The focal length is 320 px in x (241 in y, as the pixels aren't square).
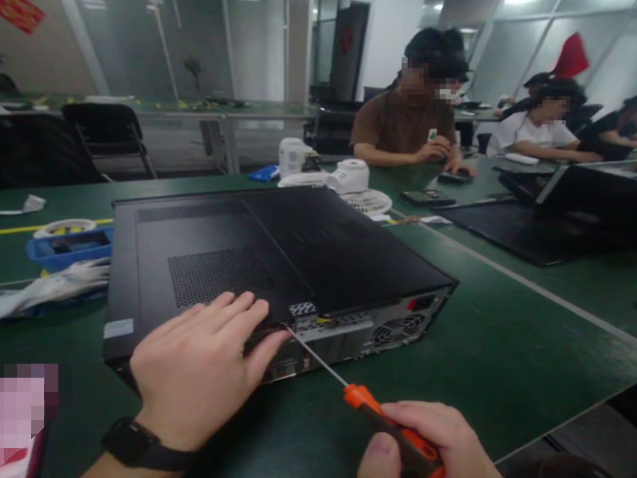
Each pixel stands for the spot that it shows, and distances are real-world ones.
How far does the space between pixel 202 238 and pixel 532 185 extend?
1.16 meters

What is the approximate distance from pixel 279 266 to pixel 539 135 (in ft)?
7.20

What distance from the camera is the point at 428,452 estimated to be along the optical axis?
15.4 cm

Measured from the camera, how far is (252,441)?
293mm

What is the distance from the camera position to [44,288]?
477 millimetres

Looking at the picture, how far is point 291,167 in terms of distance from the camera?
1.12 meters

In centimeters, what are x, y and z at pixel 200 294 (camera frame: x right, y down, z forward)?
(-12.0, 7.5, 31.5)

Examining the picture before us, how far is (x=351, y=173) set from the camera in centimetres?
84.5

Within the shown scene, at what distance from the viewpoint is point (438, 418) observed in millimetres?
159

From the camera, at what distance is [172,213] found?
49.7cm

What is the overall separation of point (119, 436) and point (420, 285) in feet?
1.04

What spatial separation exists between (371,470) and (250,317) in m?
0.16

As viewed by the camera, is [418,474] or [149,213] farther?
[149,213]

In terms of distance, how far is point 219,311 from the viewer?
0.882 feet

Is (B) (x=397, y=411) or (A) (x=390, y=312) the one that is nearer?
(B) (x=397, y=411)

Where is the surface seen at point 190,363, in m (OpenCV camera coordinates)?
(-0.091, 0.118, 0.210)

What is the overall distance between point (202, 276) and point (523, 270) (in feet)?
2.11

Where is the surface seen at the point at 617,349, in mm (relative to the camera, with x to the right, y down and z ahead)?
(459, 223, 451)

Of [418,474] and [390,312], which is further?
[390,312]

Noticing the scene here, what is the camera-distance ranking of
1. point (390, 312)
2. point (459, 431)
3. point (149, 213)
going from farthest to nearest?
point (149, 213) → point (390, 312) → point (459, 431)

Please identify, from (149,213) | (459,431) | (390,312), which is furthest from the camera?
(149,213)

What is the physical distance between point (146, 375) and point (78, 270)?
42.1cm

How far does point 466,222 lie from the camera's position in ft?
2.89
